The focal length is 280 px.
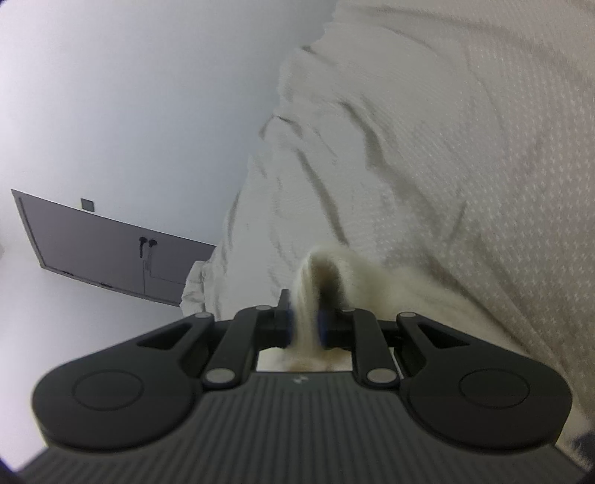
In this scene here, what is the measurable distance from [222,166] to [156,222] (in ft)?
1.863

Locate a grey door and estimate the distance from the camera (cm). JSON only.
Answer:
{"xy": [104, 246], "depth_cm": 151.6}

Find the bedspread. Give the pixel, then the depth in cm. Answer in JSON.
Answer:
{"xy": [465, 148], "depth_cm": 14.6}

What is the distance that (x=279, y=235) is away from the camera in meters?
0.353

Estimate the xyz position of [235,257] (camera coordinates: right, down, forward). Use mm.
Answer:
(-138, 41, 566)

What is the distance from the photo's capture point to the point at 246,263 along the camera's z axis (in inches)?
18.51

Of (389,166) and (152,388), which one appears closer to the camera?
(152,388)

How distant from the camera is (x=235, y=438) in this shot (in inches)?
1.58

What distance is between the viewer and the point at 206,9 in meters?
0.650

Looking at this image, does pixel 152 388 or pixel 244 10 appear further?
pixel 244 10

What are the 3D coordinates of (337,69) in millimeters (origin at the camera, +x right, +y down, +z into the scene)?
(45, -212, 306)

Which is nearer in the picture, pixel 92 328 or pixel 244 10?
pixel 244 10

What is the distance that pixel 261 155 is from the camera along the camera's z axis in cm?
52.5

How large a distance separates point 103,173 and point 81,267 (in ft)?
3.556

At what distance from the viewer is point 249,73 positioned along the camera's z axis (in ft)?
2.847

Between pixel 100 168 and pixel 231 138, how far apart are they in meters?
0.698

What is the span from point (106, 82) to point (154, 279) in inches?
57.66

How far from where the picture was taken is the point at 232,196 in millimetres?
1334

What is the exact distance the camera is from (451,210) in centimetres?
14.8
